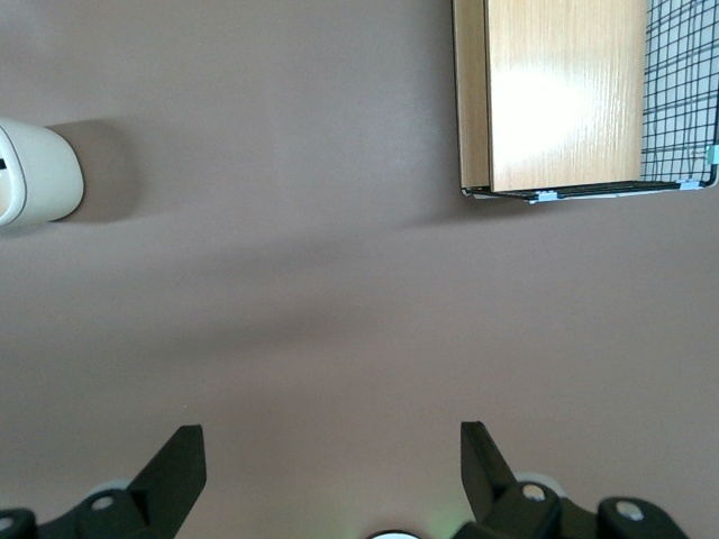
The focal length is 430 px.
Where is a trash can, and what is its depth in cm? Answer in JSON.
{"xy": [36, 173], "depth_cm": 50.1}
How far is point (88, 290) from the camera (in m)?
0.63
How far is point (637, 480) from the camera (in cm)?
70.0
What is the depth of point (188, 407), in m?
0.67
